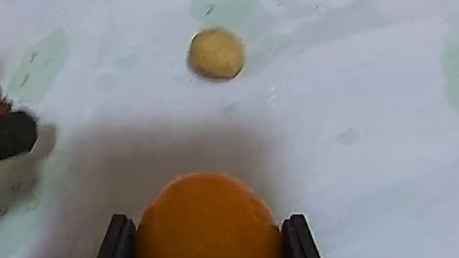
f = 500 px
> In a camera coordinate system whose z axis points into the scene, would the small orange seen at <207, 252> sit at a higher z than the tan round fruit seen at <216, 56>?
no
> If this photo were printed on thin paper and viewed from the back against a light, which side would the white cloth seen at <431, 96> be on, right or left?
left
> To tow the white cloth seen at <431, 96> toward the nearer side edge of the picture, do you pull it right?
yes
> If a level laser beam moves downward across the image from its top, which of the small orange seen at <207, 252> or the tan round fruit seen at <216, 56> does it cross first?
the tan round fruit
